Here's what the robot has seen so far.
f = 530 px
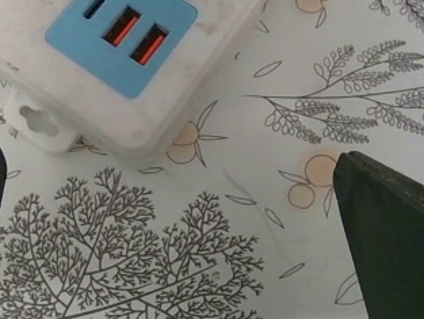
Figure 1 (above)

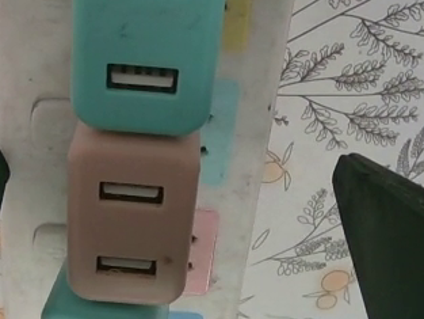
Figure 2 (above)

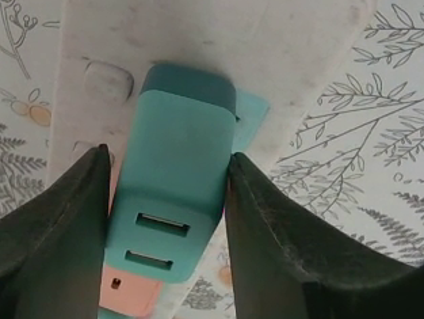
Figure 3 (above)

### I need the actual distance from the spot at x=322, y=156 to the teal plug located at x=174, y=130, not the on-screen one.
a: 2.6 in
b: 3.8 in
b

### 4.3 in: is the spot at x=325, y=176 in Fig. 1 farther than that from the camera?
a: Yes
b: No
a

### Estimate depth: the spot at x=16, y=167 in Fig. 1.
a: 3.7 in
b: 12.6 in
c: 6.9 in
c

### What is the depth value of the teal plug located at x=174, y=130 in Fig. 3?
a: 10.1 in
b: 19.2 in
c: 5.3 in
c

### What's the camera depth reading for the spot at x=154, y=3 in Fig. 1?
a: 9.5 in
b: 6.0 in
b

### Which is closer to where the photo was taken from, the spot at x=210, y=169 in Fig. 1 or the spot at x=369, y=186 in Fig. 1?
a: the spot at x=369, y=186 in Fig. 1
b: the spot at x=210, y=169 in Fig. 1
a

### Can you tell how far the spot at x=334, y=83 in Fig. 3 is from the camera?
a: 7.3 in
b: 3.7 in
a

